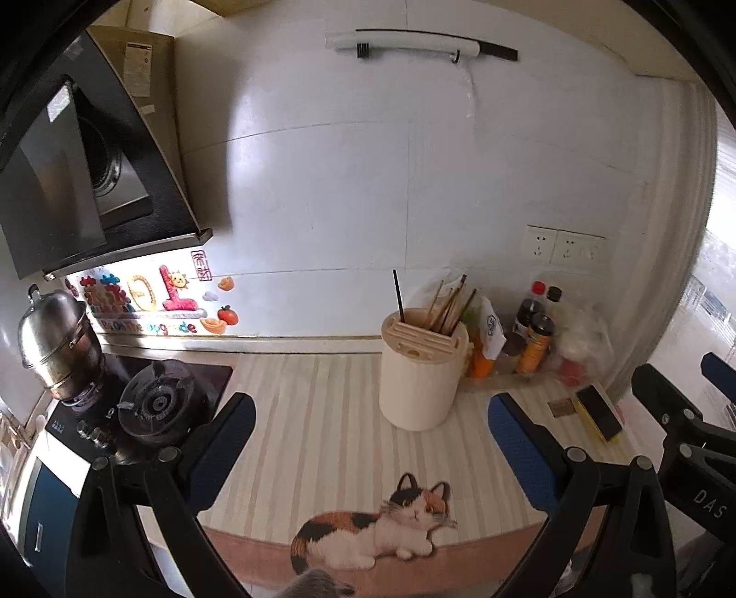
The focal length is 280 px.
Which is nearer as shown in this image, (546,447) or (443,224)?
(546,447)

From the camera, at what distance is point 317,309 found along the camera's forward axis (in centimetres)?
63.1

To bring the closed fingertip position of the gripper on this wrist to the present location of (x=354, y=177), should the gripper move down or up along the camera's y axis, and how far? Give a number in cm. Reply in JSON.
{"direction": "up", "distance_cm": 27.2}

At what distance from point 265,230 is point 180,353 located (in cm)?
47.2

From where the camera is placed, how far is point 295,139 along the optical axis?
41.3cm

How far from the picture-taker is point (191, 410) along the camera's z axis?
504 millimetres

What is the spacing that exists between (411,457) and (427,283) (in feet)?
1.156

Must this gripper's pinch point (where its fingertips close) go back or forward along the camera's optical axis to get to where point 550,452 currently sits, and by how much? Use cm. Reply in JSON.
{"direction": "back", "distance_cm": 6.0}

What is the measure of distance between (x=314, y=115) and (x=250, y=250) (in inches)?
11.73

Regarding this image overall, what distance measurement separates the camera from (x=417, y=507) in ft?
1.256

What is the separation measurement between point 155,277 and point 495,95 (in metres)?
0.855

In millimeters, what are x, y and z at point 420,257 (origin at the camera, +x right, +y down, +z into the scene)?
(99, -109, 556)

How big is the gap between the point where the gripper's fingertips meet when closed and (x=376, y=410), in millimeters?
458

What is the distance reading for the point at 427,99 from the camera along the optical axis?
37.1cm

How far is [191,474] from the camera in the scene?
0.062 metres

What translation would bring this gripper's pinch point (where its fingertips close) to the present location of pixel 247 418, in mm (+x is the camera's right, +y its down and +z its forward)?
(-51, 10, -27)

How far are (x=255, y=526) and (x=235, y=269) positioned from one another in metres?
0.515

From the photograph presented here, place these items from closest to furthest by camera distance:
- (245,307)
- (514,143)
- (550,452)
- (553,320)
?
1. (550,452)
2. (514,143)
3. (553,320)
4. (245,307)

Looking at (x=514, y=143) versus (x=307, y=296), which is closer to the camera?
(x=514, y=143)

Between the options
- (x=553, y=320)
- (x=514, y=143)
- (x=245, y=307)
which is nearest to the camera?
(x=514, y=143)

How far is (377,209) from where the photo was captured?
49.8 cm

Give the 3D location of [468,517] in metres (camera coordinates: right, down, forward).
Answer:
(0.162, 0.342, 0.358)

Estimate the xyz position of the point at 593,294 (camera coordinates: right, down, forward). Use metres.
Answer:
(0.582, -0.044, 0.570)

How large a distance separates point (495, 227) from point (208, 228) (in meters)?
0.568

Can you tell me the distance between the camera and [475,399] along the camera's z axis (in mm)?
564

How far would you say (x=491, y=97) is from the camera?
35.7 cm
